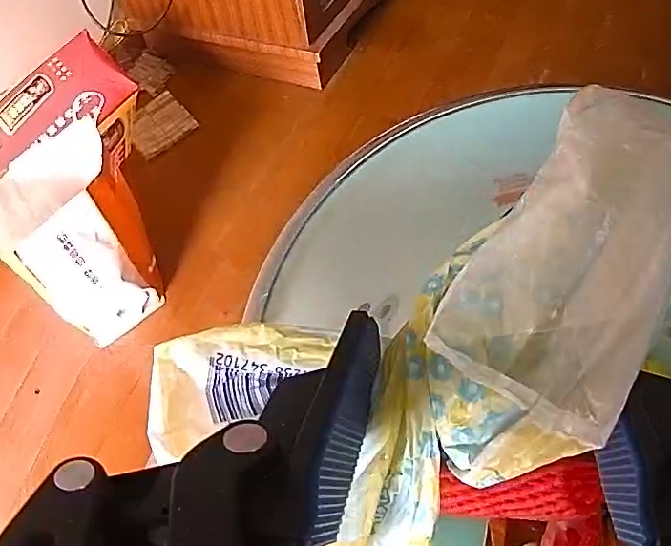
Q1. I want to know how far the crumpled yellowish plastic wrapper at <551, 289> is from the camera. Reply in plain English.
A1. Looking through the camera, the crumpled yellowish plastic wrapper at <551, 289> is about 0.096 m away.

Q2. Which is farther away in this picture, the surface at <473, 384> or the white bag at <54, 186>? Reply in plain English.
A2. Depth comparison of the surface at <473, 384> and the white bag at <54, 186>: the farther is the white bag at <54, 186>.

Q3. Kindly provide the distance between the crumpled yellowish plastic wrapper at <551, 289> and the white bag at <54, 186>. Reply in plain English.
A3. As the crow flies, the crumpled yellowish plastic wrapper at <551, 289> to the white bag at <54, 186> is 0.788 m.

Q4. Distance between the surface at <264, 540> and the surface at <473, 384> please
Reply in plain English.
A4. The real-world distance between the surface at <264, 540> and the surface at <473, 384> is approximately 0.048 m.

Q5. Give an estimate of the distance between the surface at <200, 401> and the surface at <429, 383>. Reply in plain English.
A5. The distance separating the surface at <200, 401> and the surface at <429, 383> is roughly 0.049 m.

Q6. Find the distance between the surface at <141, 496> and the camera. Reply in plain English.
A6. The depth at the surface at <141, 496> is 0.079 m.

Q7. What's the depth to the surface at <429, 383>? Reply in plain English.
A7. The surface at <429, 383> sits 0.109 m from the camera.

